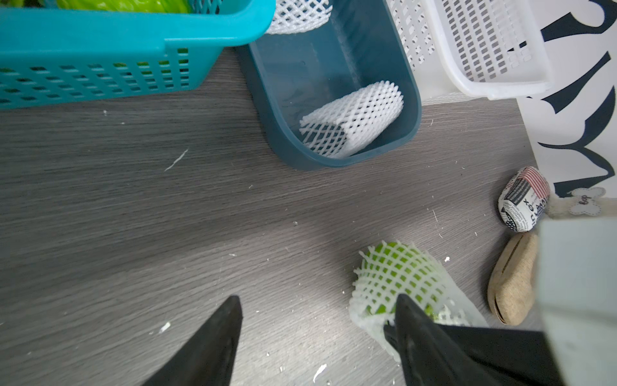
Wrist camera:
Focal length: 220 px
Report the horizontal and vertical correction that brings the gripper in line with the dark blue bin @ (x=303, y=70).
Translate 1.2 centimeters to the left and 8.7 centimeters up.
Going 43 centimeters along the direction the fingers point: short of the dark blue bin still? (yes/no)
No
